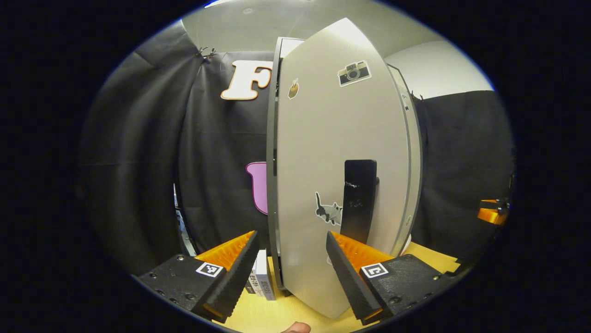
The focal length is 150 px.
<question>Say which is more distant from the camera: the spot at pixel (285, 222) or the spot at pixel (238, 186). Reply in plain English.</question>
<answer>Measured from the camera, the farther of the spot at pixel (285, 222) and the spot at pixel (238, 186) is the spot at pixel (238, 186).</answer>
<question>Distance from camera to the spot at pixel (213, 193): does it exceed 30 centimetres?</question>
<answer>yep</answer>
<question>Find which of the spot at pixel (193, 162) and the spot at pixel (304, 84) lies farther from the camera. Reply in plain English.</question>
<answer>Of the two, the spot at pixel (193, 162) and the spot at pixel (304, 84), the farther is the spot at pixel (193, 162).</answer>
